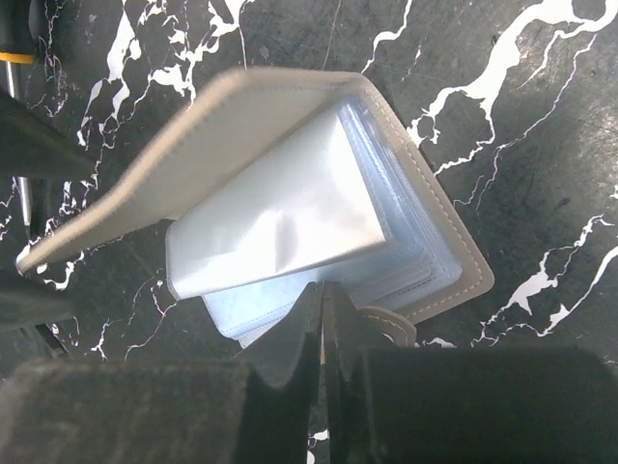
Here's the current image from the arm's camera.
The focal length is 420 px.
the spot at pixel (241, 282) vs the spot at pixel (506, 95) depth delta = 1.1 in
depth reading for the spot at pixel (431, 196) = 5.6 in
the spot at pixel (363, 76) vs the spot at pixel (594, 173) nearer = the spot at pixel (594, 173)
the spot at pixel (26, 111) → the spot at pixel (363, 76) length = 4.9 in
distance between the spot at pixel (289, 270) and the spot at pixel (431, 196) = 2.2 in
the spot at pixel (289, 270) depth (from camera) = 5.8 in
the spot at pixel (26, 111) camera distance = 6.2 in
